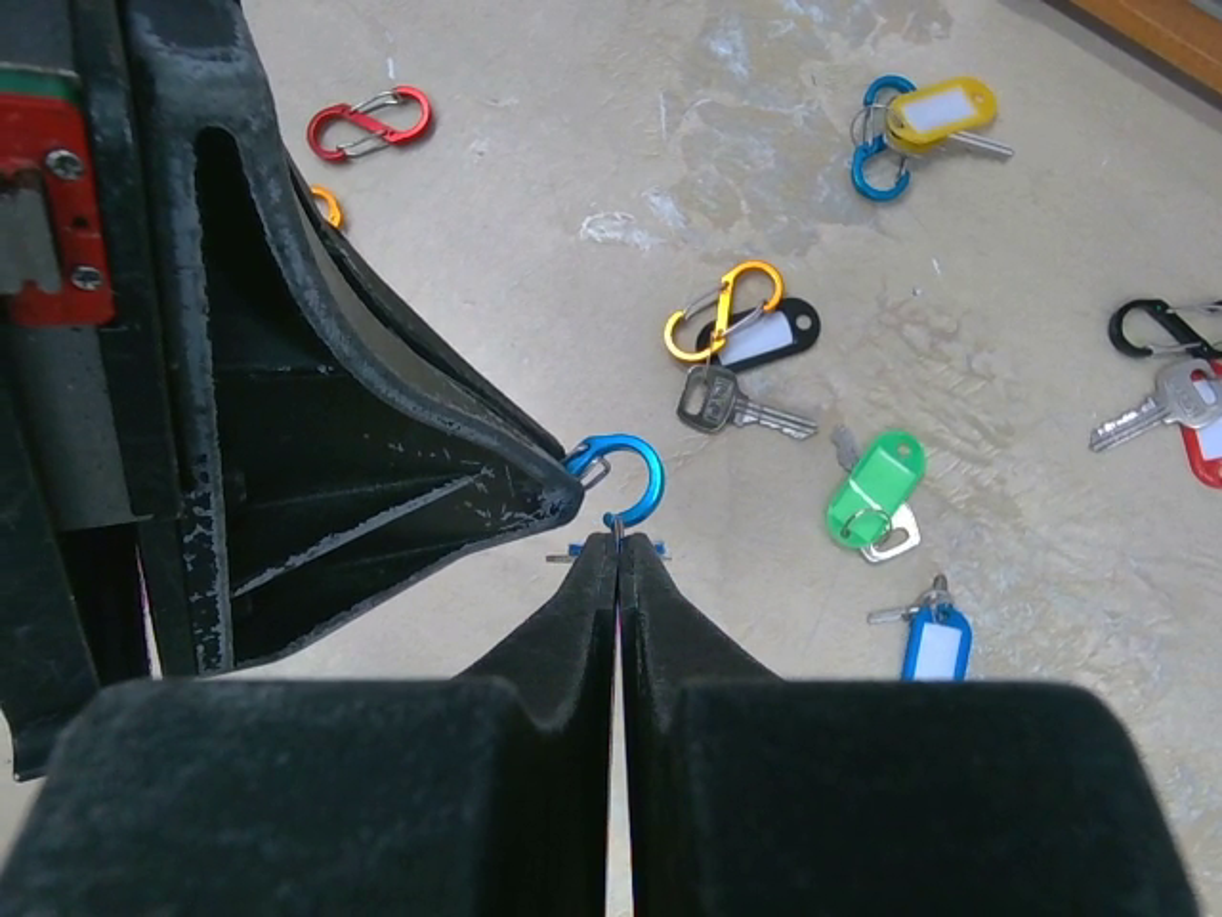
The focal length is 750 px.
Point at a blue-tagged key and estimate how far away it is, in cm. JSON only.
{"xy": [940, 639], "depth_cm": 27.3}
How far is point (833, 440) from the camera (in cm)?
28.5
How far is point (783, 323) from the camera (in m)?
0.289
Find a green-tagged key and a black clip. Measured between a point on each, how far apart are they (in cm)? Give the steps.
Green-tagged key: at (888, 472), depth ≈ 28.0 cm
Black clip: at (1190, 342), depth ≈ 27.8 cm
Offset in the image plane ≈ 12.4 cm
Depth offset = 28.0 − 27.8 = 0.2 cm
Straight-line distance = √(offset in the image plane² + depth offset²) = √(12.4² + 0.2²) = 12.4 cm
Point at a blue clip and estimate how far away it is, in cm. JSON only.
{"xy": [592, 449], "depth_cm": 17.6}
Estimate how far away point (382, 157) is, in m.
0.303
